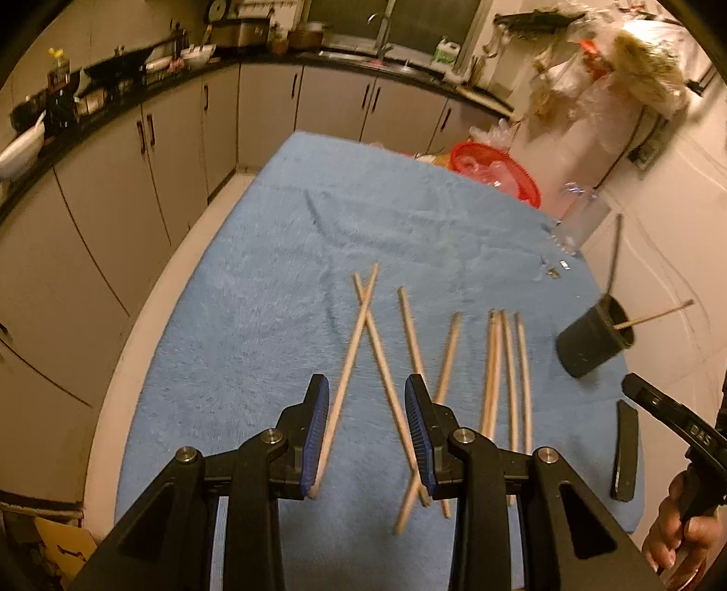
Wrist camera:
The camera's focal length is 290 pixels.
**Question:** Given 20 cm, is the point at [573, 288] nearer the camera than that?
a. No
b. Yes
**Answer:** a

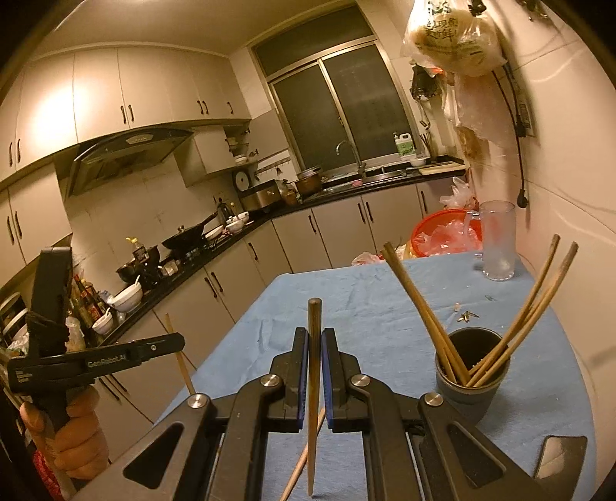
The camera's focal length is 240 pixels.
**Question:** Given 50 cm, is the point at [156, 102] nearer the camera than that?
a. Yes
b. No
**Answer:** b

